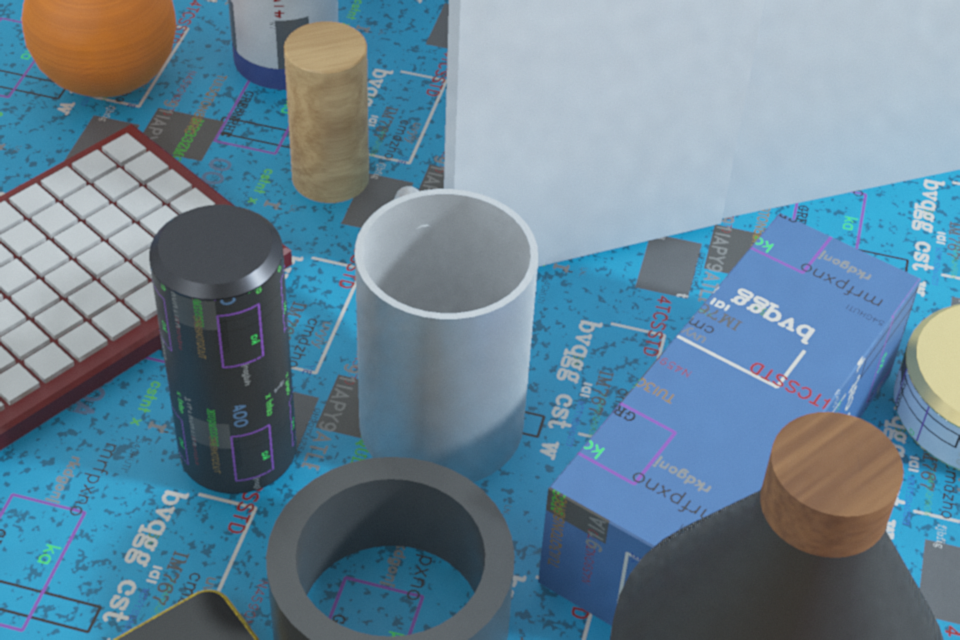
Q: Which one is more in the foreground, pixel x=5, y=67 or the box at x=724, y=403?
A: the box at x=724, y=403
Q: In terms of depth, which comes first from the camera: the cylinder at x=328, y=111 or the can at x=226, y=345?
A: the can
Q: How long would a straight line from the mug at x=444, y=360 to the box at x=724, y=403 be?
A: 11.9 centimetres
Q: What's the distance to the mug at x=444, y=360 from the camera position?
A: 70.2 centimetres
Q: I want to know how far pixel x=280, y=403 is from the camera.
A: 72.8 centimetres
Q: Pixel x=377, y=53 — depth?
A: 97.3 centimetres
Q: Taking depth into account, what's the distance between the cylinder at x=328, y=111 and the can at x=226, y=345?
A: 19.7 centimetres
